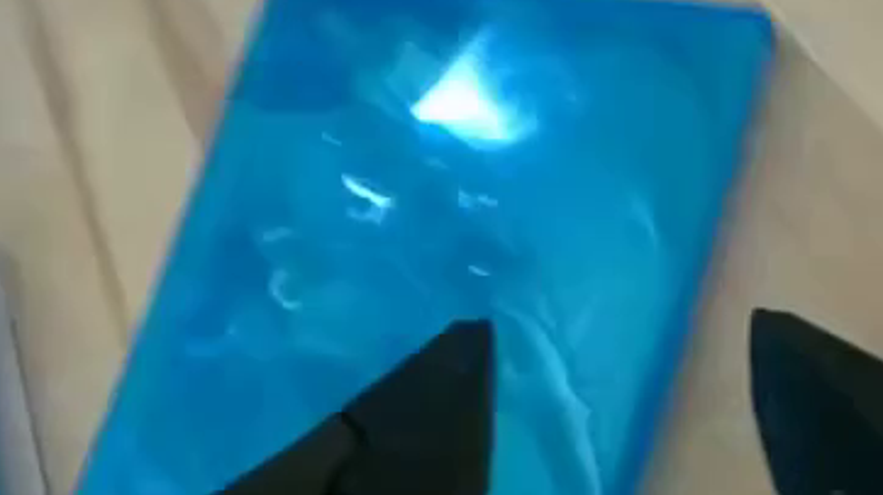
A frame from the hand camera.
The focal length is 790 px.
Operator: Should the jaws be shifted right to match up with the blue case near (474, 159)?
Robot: no
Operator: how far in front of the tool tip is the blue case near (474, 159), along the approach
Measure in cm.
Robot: Looks like 7.5 cm.
